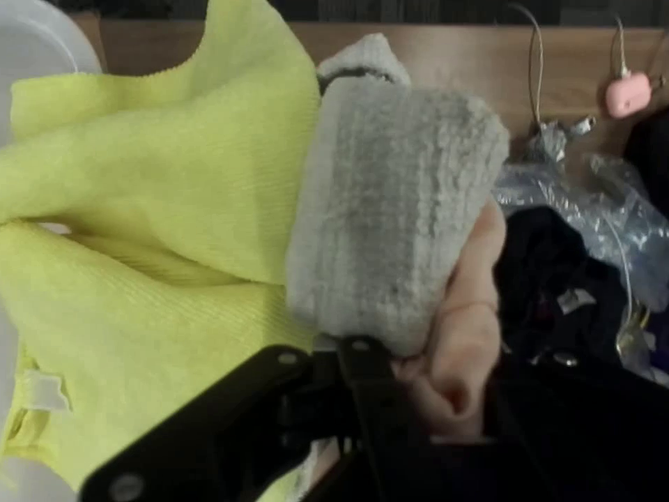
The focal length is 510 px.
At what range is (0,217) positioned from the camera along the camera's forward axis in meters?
0.184

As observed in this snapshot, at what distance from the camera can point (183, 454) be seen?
88 mm

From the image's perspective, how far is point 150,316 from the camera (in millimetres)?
172

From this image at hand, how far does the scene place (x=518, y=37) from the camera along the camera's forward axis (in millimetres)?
688

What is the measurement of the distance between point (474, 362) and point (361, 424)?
43mm

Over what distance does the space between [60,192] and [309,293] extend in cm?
10.2

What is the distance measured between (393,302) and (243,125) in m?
0.069

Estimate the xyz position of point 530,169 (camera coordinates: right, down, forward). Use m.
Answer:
(0.252, -0.105, 0.681)

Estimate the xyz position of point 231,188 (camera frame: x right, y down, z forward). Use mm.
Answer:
(-33, -20, 161)

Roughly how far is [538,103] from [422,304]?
2.192ft

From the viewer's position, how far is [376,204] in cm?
13.7

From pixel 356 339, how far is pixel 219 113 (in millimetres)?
79

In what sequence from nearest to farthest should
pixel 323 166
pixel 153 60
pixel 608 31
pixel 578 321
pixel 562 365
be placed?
pixel 562 365 → pixel 323 166 → pixel 153 60 → pixel 578 321 → pixel 608 31

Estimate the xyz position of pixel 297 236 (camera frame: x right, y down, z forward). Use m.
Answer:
(-0.011, -0.004, 0.150)

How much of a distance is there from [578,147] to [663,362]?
14.62 inches

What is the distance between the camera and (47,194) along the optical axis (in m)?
0.179

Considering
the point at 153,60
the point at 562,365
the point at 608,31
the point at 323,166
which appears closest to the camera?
the point at 562,365

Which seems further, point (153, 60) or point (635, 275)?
point (635, 275)

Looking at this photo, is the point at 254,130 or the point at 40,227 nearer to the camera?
the point at 254,130

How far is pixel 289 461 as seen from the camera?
0.396 ft

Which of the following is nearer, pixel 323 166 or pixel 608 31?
pixel 323 166

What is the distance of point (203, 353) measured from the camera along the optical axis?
169 millimetres

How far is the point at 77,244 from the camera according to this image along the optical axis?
0.186 meters
